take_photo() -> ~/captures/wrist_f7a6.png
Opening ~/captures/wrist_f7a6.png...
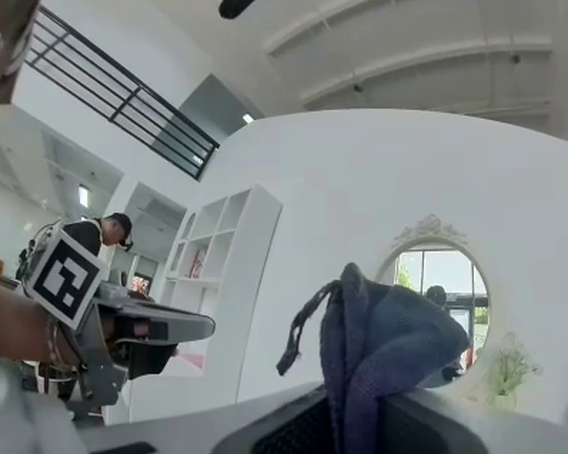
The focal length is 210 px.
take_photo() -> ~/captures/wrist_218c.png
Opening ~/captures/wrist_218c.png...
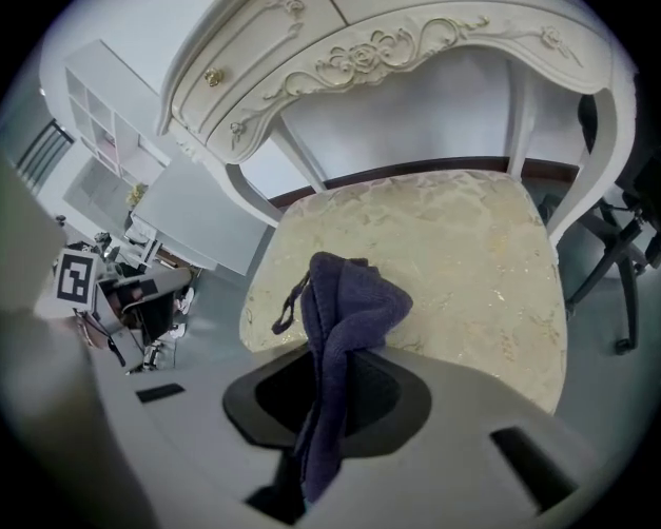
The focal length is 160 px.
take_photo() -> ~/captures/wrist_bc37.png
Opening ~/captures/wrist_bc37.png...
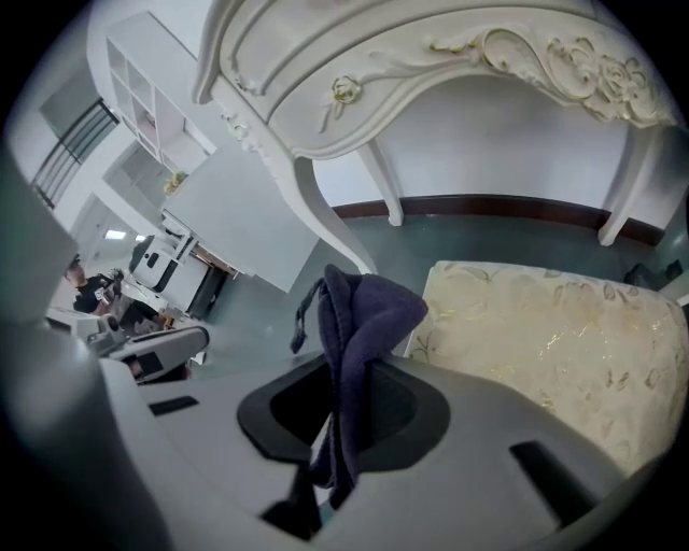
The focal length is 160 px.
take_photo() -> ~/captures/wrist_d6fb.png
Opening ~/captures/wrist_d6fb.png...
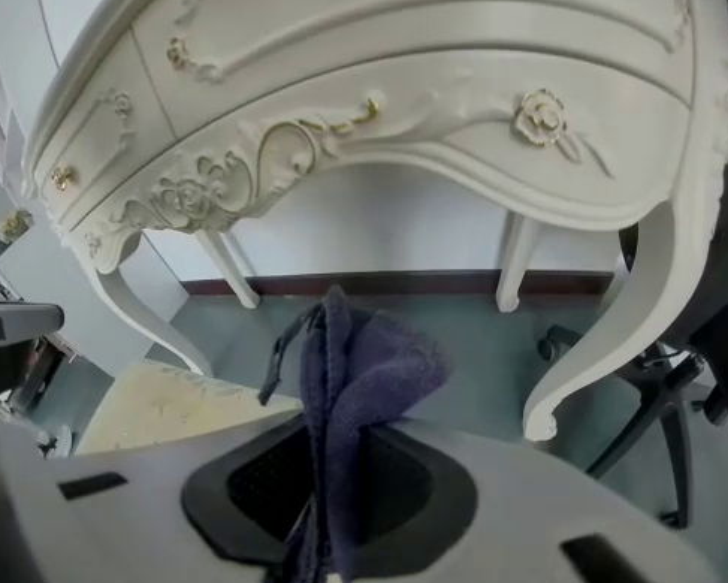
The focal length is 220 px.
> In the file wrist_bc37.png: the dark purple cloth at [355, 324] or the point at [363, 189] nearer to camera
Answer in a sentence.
Of the dark purple cloth at [355, 324] and the point at [363, 189], the shallower in depth is the dark purple cloth at [355, 324].
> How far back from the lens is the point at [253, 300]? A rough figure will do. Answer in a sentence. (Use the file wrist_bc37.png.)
The distance between the lens and the point at [253, 300] is 1.1m.
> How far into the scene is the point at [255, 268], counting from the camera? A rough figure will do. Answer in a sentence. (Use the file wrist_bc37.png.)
The distance between the lens and the point at [255, 268] is 0.8m.
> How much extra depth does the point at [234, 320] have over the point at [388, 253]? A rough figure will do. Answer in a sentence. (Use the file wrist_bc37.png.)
From the viewpoint, the point at [234, 320] is farther than the point at [388, 253] by approximately 0.4m.
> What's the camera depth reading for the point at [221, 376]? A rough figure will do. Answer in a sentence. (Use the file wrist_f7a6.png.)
The z-distance from the camera to the point at [221, 376] is 1.0m.
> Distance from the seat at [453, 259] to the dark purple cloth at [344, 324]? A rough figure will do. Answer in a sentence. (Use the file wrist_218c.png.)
The direct distance between the dark purple cloth at [344, 324] and the seat at [453, 259] works out to 0.1m.
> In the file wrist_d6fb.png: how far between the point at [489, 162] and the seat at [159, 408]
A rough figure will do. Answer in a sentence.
The actual distance between the point at [489, 162] and the seat at [159, 408] is close to 0.3m.
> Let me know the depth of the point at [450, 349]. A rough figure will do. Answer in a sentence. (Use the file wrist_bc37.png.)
Measured from the camera, the point at [450, 349] is 0.1m away.
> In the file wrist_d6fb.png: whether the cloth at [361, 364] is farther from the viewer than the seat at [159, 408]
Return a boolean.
false
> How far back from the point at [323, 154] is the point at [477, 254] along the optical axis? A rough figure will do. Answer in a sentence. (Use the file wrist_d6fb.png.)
Seen from the camera, the point at [477, 254] lies further off than the point at [323, 154] by about 0.5m.
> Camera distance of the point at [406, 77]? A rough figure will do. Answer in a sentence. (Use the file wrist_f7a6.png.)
The depth of the point at [406, 77] is 3.9m.
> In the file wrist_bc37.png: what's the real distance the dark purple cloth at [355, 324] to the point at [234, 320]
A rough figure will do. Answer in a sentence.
As the crow flies, the dark purple cloth at [355, 324] to the point at [234, 320] is 1.4m.
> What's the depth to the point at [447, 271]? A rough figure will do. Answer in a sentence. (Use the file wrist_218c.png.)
The camera sees the point at [447, 271] at a depth of 0.1m.
